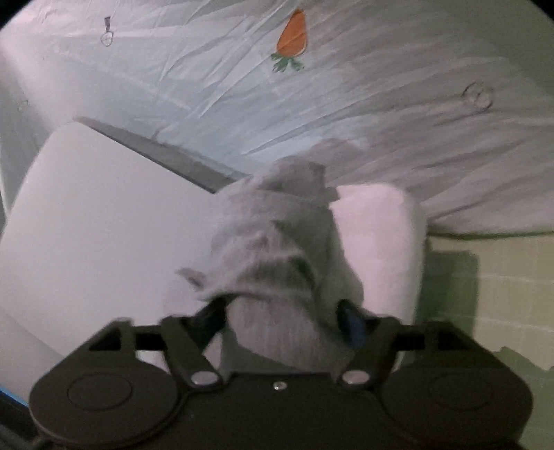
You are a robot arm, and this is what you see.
### Is the separation between the blue sheet @ [312, 104] and the camera under 600 millimetres? Write 1 for yes and 0 for no.
1

### I want to know how far the pale board @ [104, 225] is from the camera. Give it in mm.
362 millimetres.

### Please report the distance between the lens and the carrot @ [293, 35]. Give it in mm.
202 millimetres.

### How much distance lies between the carrot @ [293, 35] and the blue sheet @ [312, 104], point to point, in mm?
93 millimetres.

### What's farther from the viewpoint: the surface at [106, 156] or the surface at [454, 219]?
The surface at [106, 156].

### How far apart are the surface at [70, 219] and the pale board @ [104, 225] in real space, point to point, in mm?
71 millimetres.

